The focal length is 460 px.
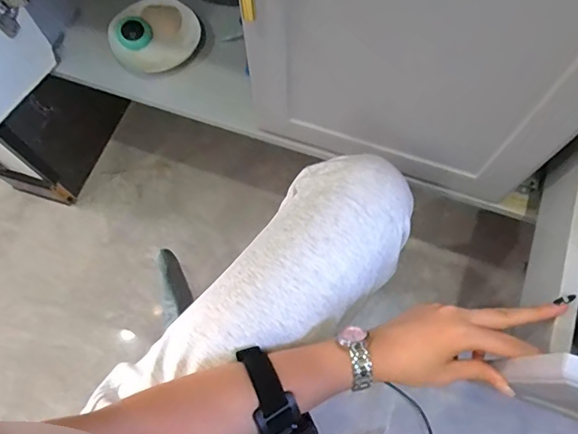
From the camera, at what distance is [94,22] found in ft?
2.177

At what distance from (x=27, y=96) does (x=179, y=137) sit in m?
0.326

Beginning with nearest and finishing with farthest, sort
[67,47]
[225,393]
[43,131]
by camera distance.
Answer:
[225,393] < [67,47] < [43,131]

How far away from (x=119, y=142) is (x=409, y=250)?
0.600 m

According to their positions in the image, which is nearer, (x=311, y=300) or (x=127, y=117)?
(x=311, y=300)

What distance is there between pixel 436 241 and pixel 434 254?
46 millimetres

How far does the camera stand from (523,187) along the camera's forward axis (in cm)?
55.8

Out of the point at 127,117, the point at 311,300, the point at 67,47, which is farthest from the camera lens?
the point at 127,117

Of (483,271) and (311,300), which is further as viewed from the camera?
(483,271)

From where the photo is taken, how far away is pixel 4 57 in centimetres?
53.9

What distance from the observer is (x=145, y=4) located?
24.69 inches

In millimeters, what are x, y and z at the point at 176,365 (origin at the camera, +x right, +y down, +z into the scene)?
(-99, 131, 407)

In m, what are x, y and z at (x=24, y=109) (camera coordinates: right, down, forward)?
(-0.366, -0.149, 0.637)

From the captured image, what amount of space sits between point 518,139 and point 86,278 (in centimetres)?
74.8

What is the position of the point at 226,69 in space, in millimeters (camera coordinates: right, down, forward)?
(-88, -208, 647)

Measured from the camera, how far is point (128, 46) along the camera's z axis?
627 mm

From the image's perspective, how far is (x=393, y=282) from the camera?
2.780 feet

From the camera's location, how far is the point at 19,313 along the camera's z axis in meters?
0.816

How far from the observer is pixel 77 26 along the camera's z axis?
0.643m

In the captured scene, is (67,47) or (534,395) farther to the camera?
(67,47)

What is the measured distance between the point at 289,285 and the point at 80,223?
24.07 inches

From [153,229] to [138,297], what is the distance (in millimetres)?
129
